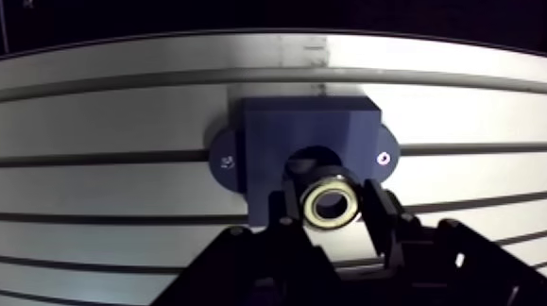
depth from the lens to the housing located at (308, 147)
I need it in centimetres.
19.8 cm
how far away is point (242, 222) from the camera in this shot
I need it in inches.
9.8 in
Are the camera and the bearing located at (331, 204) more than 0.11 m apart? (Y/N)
Y
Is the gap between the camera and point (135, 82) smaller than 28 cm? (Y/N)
Y
